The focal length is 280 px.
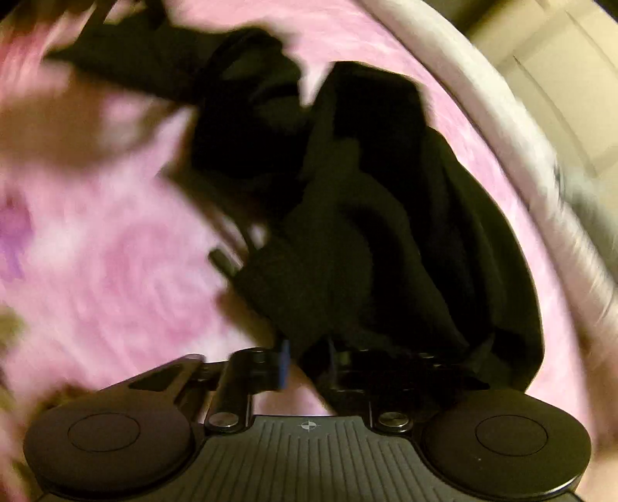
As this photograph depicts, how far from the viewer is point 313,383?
167mm

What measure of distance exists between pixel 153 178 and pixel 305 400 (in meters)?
0.18

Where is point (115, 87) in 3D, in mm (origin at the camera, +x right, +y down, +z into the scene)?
(-175, -162, 184)

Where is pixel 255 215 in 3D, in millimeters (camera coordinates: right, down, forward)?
(-38, -36, 211)

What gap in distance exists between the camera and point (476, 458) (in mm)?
40

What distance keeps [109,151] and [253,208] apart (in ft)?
0.40

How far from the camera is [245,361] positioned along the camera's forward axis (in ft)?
0.29

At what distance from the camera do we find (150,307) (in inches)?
5.92

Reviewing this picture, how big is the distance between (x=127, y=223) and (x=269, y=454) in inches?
6.60

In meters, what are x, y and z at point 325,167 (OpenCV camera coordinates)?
(0.012, -0.066, 0.190)

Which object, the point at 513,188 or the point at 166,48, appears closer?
the point at 166,48

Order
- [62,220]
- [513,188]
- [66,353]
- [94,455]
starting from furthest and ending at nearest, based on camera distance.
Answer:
1. [513,188]
2. [62,220]
3. [66,353]
4. [94,455]

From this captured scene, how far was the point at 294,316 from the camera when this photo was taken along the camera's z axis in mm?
153

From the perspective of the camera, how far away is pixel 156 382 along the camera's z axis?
0.07 meters

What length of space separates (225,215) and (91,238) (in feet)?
0.32

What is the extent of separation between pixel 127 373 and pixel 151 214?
0.10m

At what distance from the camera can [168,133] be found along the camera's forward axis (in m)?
0.20

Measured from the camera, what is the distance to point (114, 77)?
186mm

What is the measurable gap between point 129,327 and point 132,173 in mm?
108

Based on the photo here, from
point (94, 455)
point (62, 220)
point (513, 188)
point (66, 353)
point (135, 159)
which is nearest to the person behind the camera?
point (94, 455)

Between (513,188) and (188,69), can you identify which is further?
(513,188)

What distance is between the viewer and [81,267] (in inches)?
5.28
